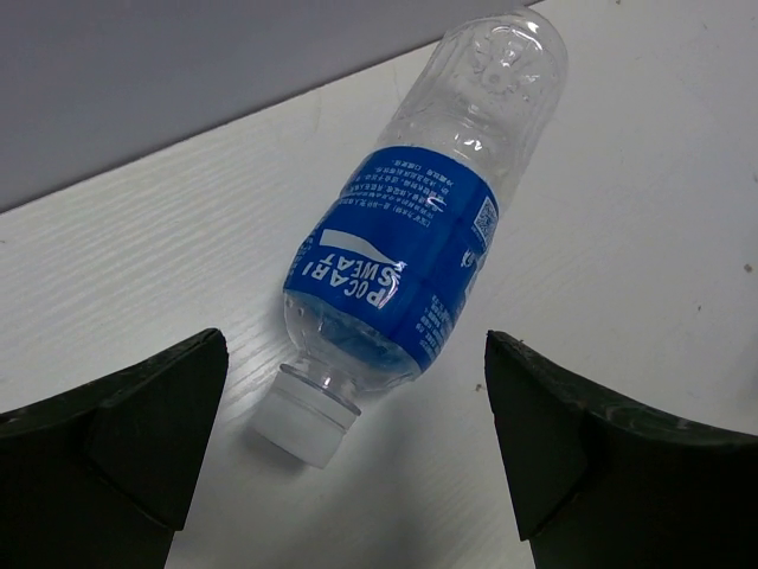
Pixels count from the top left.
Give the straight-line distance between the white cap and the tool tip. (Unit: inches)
about 1.4 inches
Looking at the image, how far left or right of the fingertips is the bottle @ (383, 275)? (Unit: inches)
right 0.4 inches
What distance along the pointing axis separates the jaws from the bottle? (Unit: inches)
about 0.6 inches
